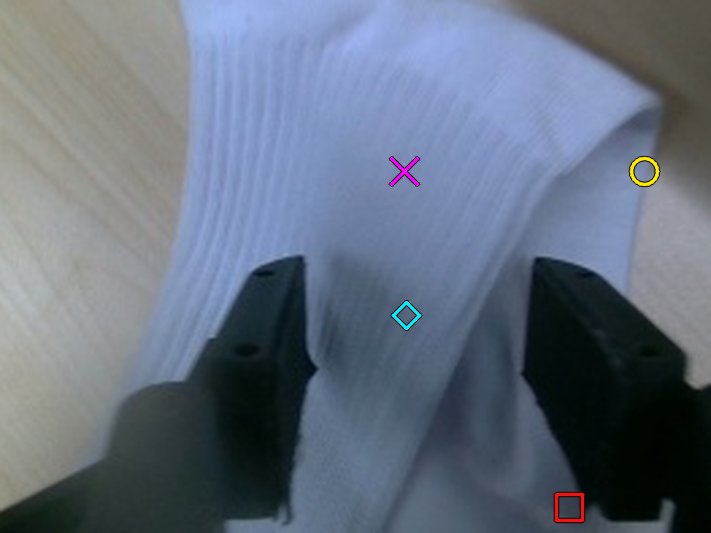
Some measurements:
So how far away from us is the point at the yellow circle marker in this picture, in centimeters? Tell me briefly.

11.2 centimeters, roughly.

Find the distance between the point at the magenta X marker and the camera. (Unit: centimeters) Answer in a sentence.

It's about 9.5 centimeters away.

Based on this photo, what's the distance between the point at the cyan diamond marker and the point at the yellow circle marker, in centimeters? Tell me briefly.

Best guess: 5.6 centimeters.

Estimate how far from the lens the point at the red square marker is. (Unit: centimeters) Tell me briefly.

Maybe 9.6 centimeters.

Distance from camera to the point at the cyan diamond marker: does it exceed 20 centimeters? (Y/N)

N

